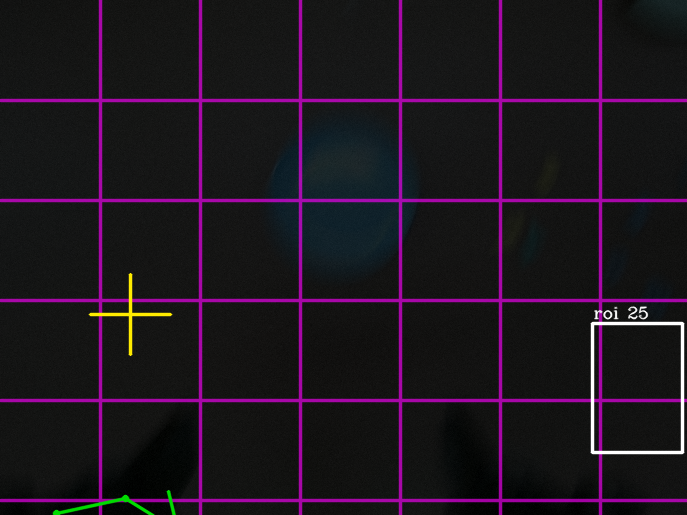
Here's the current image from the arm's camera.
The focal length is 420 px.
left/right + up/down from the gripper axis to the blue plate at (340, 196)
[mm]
right 1 millimeter; up 117 millimeters
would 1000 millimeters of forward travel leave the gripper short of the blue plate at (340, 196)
nope
